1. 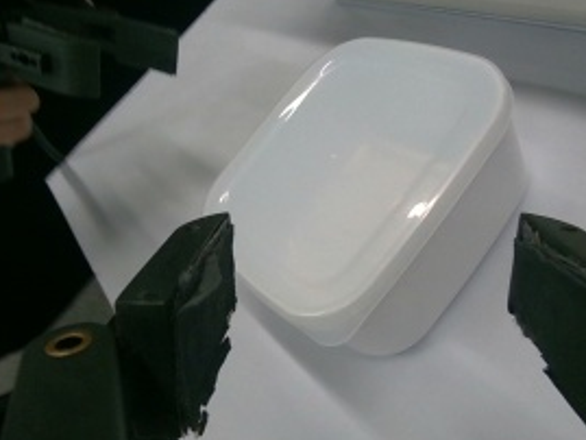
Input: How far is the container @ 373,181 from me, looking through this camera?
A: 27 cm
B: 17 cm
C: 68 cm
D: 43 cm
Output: B
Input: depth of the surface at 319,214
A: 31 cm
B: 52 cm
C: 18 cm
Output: C
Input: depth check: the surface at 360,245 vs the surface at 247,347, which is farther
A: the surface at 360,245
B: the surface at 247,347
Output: B
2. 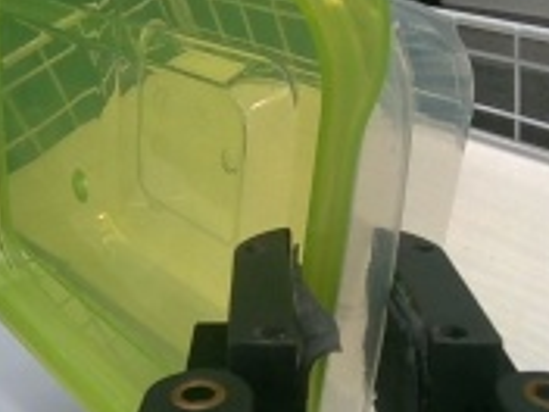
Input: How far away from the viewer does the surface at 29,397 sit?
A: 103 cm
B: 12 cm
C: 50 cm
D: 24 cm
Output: C
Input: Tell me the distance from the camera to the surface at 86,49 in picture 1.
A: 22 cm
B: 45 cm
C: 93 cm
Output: A
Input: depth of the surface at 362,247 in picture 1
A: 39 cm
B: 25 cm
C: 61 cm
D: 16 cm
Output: D
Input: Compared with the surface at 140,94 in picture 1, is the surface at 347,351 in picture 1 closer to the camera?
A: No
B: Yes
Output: B
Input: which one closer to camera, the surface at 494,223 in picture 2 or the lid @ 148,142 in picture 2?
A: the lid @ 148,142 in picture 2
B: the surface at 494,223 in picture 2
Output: A
